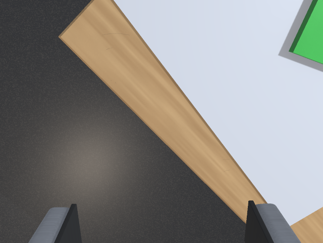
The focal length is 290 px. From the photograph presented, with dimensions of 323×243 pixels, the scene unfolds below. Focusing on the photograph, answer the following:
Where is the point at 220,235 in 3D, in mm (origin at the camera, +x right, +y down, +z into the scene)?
(289, 555, 1435)

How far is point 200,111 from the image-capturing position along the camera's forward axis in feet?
0.883

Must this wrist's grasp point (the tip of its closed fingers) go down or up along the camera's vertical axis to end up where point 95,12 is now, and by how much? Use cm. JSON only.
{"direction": "up", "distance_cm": 12.0}

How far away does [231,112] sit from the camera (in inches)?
10.60

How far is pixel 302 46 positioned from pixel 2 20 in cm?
119.5

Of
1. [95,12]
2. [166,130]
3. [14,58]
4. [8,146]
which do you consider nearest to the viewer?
[95,12]

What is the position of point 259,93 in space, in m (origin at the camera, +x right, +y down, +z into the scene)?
(0.088, -0.026, 0.264)

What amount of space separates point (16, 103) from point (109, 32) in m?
1.135

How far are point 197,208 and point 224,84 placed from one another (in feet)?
3.980

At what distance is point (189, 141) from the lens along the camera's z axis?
280 mm

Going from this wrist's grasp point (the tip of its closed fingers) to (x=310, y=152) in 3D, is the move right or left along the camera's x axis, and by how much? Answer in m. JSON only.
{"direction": "right", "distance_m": 0.142}

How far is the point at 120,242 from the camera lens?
144.9 centimetres

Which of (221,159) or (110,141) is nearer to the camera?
(221,159)

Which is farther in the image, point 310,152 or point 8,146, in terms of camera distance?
point 8,146

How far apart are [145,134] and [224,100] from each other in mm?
1019

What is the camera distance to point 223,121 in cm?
27.2

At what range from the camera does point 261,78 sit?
26.0 centimetres

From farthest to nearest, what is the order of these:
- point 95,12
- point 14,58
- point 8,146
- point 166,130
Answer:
1. point 8,146
2. point 14,58
3. point 166,130
4. point 95,12

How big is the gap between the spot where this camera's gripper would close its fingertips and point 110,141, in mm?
1222

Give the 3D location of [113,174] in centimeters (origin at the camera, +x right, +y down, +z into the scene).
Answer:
(-21.6, 23.7, 133.4)

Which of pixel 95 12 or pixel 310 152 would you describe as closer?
pixel 95 12

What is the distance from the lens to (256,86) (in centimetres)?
26.2

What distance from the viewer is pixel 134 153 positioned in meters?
1.302

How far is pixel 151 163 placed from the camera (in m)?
1.317

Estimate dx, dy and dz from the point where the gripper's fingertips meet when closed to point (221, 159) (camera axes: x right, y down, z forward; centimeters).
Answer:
(5.8, 0.8, 20.1)

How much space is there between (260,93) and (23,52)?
3.718ft

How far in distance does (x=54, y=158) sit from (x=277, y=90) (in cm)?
121.4
